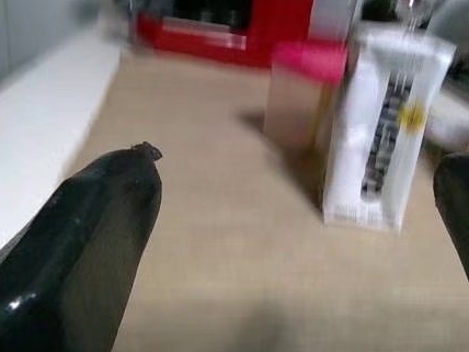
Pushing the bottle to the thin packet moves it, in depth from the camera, closer
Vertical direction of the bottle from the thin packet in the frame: up
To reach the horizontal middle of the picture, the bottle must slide left.
